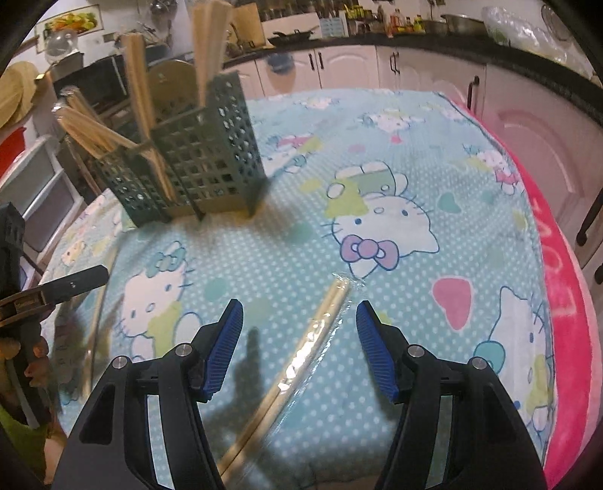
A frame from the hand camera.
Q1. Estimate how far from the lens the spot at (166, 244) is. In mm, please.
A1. Maybe 202 mm.

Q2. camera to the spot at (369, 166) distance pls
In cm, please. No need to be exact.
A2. About 22 cm from the camera.

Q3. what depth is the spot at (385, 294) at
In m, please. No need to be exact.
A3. Roughly 0.13 m from the viewpoint.

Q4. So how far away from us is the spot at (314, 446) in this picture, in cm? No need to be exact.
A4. Estimated at 8 cm.

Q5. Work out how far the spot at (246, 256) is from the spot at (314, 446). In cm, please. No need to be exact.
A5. Just about 14 cm.

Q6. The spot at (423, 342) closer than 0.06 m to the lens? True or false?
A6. false

